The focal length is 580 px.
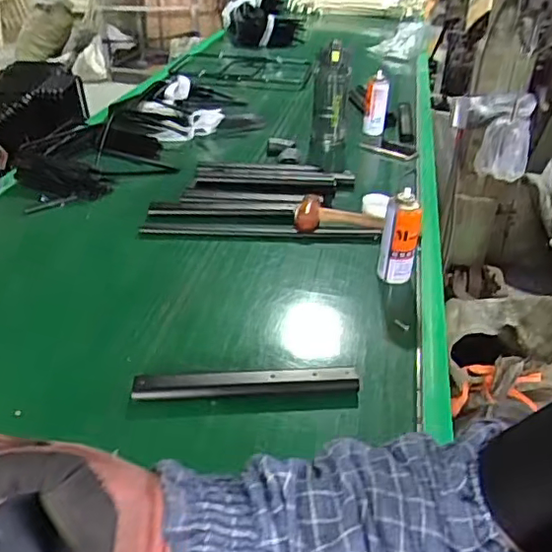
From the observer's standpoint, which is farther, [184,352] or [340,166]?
[340,166]

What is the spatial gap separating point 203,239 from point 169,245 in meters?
0.07

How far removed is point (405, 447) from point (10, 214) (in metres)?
1.11

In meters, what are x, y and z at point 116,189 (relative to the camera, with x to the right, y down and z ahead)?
(-0.383, -0.208, 1.393)

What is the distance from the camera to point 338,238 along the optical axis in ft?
4.10

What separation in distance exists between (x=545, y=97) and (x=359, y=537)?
1993 mm

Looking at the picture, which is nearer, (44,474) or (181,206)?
(44,474)

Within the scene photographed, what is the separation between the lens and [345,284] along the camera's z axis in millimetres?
1123

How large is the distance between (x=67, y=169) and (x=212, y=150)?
438 mm

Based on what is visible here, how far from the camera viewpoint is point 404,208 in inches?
41.23

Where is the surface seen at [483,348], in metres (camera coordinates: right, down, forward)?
(0.372, 0.130, 1.038)

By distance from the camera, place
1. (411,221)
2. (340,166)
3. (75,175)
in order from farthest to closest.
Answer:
1. (340,166)
2. (75,175)
3. (411,221)

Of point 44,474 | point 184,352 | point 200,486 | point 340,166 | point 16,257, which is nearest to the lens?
point 44,474

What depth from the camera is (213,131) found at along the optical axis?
5.658 feet

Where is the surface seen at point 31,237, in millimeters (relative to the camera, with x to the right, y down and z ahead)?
(-527, -84, 1245)

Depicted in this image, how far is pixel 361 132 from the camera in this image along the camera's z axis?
1.78 metres

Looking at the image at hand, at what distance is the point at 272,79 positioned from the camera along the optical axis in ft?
7.28

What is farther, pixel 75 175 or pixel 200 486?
pixel 75 175

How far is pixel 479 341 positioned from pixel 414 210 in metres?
0.26

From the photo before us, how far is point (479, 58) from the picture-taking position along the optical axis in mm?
1828

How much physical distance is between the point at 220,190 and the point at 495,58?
1.01 m

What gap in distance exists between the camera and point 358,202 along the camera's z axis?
1.44m

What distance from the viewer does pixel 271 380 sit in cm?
86.1
